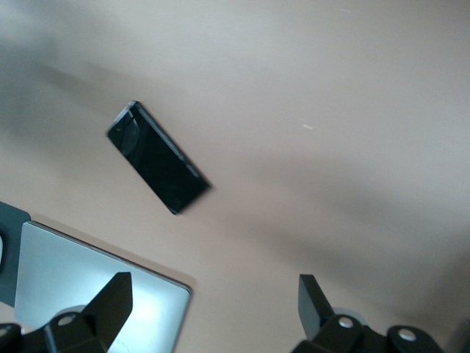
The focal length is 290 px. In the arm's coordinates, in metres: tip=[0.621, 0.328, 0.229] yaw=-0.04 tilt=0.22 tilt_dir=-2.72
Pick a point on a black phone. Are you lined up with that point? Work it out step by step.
Black phone: at (141, 140)
Spot straight below the gripper: (260, 185)
Gap right in the image ≈ -0.169 m
Gap up in the image ≈ 0.062 m
Image right, in the arm's axes = (cos(yaw), sin(yaw)) = (cos(-0.04), sin(-0.04)) = (0.999, -0.040)
Image up, in the arm's axes = (-sin(yaw), cos(yaw)) = (0.040, 0.999)
Move = gap right * image right + gap up * image up = -0.169 * (0.999, -0.040) + 0.062 * (0.040, 0.999) = (-0.166, 0.069) m
Target = tip + move = (0.621, 0.328) + (-0.166, 0.069) = (0.455, 0.397) m
Distance to move = sqrt((-0.166)^2 + 0.069^2) = 0.180 m
Lined up (within 0.02 m)? 0.180 >= 0.02, so no
